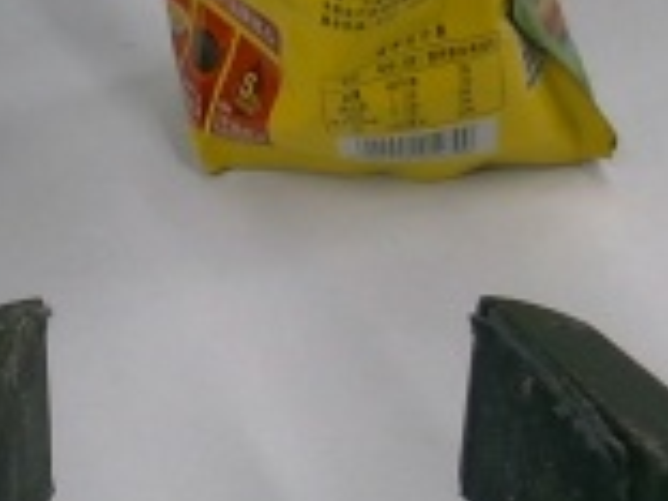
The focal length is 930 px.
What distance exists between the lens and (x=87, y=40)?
0.909 ft

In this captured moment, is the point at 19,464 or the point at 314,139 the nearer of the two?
the point at 19,464

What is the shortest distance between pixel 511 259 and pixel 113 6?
150mm

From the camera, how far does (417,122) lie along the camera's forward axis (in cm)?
20.1

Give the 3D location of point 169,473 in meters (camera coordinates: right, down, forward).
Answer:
(-0.034, 0.046, 0.186)

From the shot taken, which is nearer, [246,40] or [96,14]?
[246,40]

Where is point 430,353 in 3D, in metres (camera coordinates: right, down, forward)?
(0.019, 0.022, 0.200)

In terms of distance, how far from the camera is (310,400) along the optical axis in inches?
7.65

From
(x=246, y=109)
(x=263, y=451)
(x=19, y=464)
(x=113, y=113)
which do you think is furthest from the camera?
(x=113, y=113)

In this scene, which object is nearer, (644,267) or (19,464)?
(19,464)

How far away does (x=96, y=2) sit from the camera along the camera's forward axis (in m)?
0.288

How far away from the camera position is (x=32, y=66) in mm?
272

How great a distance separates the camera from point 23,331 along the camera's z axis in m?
0.093

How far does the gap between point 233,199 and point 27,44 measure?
0.096 metres

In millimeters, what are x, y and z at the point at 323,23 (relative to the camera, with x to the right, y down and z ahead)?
(-3, -43, 183)

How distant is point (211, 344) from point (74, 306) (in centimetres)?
3.7

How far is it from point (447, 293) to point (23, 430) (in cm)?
13.4

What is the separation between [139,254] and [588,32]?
0.426 feet

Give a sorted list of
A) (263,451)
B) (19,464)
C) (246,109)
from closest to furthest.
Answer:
(19,464) → (263,451) → (246,109)

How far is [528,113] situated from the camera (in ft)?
0.677

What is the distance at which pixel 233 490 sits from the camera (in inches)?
7.19

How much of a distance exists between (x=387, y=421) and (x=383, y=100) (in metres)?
0.065

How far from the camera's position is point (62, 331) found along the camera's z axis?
211 mm
